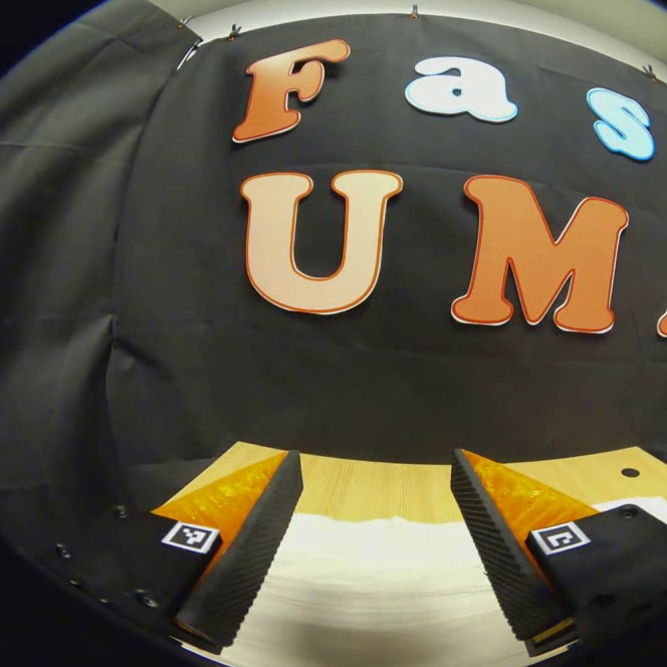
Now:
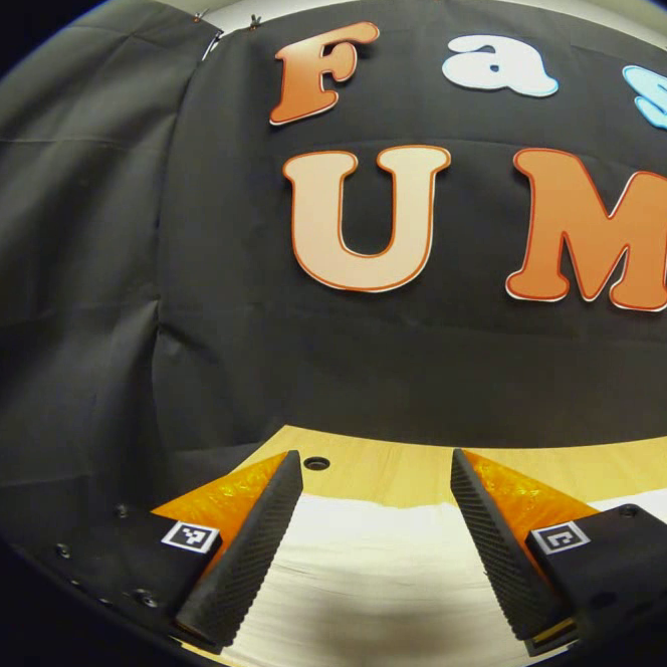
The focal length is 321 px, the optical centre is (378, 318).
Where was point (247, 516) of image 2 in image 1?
on the gripper
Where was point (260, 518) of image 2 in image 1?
on the gripper
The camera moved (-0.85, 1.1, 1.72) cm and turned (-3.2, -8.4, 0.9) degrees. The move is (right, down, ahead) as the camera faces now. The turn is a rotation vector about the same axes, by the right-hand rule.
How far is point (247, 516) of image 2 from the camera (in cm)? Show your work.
Match in image 1: it moves with the camera, so can't triangulate
Depth ≈ 8.1 cm
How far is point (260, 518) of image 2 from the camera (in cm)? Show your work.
Match in image 1: it moves with the camera, so can't triangulate
Depth ≈ 8.3 cm
